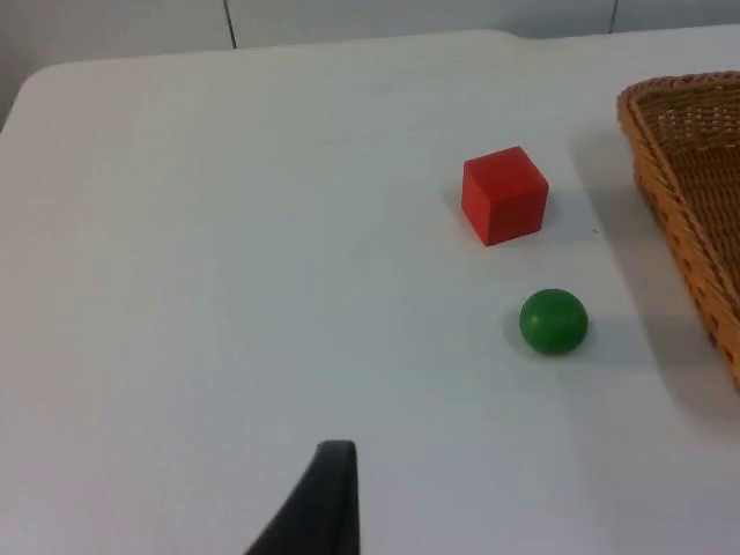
Before the grasp: does the green ball fit within a 0.1 m grip aperture?
Yes.
How far is the red cube at (504, 194) away from the green ball at (553, 319)? Report lengths in m. Just the number.
0.108
What distance separates the red cube from the camera? Report lengths in m. Just the number.
0.513
What is the distance between the camera and the green ball? Report lengths in m. Just the number.
0.454
